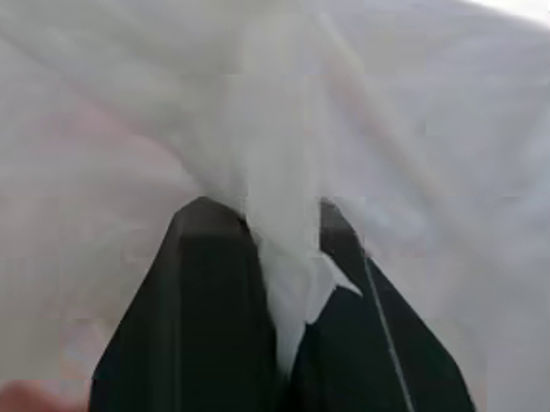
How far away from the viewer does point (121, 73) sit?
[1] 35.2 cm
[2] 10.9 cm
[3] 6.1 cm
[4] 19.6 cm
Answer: 2
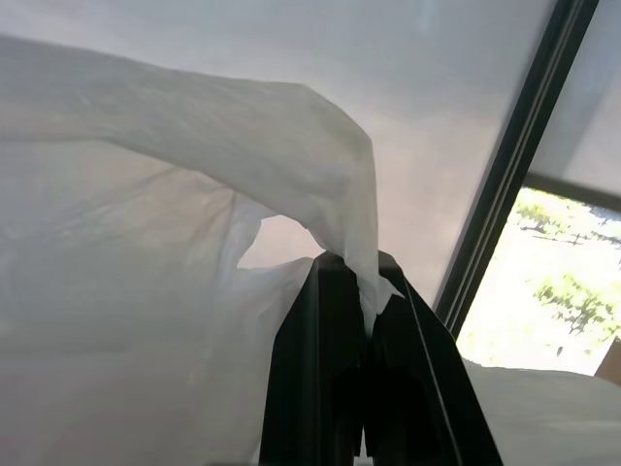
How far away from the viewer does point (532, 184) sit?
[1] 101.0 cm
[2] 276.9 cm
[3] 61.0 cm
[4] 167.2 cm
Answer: 3
